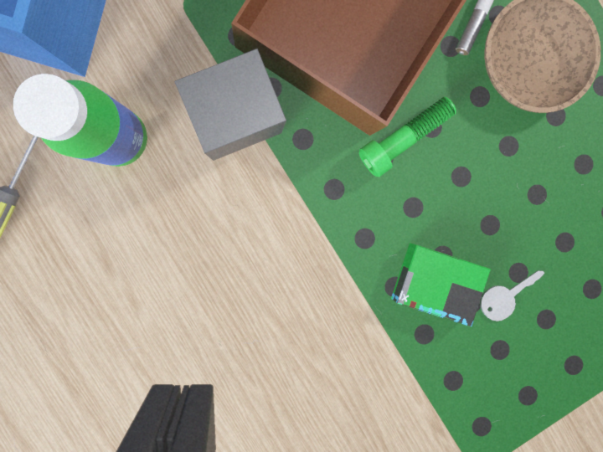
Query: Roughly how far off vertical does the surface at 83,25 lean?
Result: About 0°.
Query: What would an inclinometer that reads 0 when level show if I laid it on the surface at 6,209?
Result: About 52°.
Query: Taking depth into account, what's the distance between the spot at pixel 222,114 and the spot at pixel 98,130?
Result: About 74 mm.
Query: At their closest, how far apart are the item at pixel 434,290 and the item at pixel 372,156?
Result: About 56 mm.
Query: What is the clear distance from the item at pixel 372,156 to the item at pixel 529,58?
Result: About 32 mm.
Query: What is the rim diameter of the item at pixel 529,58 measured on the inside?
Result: About 79 mm.
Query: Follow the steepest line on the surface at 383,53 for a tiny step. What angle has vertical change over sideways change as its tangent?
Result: About 0°.
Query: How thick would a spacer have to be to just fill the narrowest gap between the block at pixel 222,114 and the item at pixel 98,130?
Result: About 36 mm.
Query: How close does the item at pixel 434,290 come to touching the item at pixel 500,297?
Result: About 9 mm.
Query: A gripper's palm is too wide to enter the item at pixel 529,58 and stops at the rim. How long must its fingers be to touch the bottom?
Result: About 19 mm.
